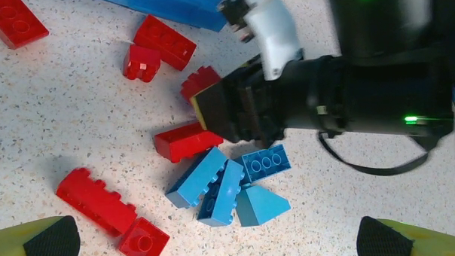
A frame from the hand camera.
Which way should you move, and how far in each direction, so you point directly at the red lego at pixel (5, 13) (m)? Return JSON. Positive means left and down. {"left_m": 0.188, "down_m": -0.045}
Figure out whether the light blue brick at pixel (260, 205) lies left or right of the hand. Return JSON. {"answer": "right"}
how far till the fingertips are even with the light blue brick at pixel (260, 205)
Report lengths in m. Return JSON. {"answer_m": 0.164}
